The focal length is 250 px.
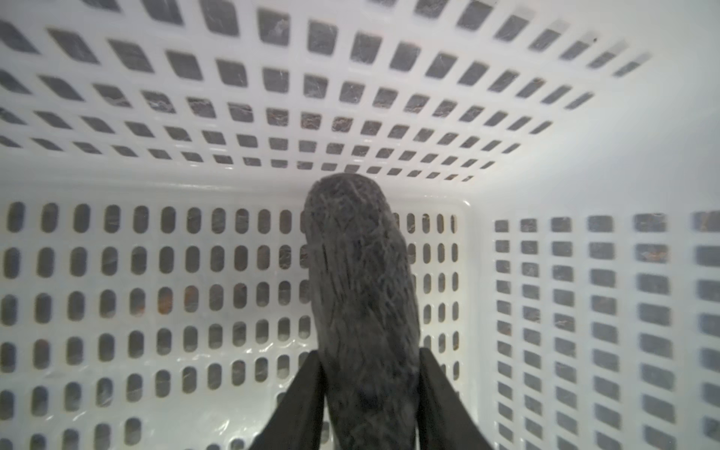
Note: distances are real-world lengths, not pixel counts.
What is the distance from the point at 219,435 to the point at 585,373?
155 mm

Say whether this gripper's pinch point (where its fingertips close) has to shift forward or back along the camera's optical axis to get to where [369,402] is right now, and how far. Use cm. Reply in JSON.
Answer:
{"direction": "back", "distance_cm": 2.6}

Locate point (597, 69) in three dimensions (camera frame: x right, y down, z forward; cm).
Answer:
(6.5, -4.0, 7.1)

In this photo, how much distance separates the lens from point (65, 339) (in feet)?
0.306

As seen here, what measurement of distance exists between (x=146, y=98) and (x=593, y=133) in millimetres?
145

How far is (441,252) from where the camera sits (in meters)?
0.141

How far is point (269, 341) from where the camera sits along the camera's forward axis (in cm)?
11.3

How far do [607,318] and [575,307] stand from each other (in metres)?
0.010

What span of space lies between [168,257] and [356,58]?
0.333ft

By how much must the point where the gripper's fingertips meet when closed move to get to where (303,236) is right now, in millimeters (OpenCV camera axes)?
(-28, -45, 26)

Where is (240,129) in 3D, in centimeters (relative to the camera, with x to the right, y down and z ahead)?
(-4.1, -2.8, 8.3)

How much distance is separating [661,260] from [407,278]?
3.52 inches

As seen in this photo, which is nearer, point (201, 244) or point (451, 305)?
point (201, 244)

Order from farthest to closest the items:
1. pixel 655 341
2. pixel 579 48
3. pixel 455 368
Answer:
pixel 455 368 > pixel 655 341 > pixel 579 48

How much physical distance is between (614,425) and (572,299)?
45 millimetres

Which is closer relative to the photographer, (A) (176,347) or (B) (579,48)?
(B) (579,48)

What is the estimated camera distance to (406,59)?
0.210 ft

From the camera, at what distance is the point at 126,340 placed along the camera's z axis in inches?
3.88

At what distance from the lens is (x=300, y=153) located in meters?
0.098

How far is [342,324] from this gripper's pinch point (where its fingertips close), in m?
0.034

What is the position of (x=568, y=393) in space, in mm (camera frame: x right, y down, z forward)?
(89, 70, 110)

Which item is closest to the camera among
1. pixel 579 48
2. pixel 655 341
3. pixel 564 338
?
pixel 579 48

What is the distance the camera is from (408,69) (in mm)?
67

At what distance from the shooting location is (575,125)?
9.1 centimetres

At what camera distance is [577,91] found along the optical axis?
7.8 centimetres

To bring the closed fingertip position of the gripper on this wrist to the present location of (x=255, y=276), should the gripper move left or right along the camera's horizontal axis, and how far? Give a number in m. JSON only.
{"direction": "left", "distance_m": 0.048}
